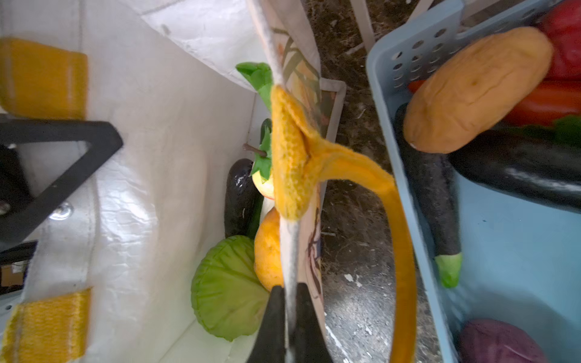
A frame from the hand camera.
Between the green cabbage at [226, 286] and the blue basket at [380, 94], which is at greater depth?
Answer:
The green cabbage
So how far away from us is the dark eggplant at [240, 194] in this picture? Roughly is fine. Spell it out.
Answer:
Twenty-five centimetres
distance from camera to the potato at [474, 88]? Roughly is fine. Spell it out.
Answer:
Thirteen centimetres
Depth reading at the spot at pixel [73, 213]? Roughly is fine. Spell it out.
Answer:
Thirteen centimetres
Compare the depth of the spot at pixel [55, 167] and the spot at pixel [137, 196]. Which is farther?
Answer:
The spot at pixel [137, 196]
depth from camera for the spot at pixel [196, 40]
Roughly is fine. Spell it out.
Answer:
Twelve centimetres
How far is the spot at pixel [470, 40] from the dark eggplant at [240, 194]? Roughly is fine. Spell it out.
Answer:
Twenty-five centimetres
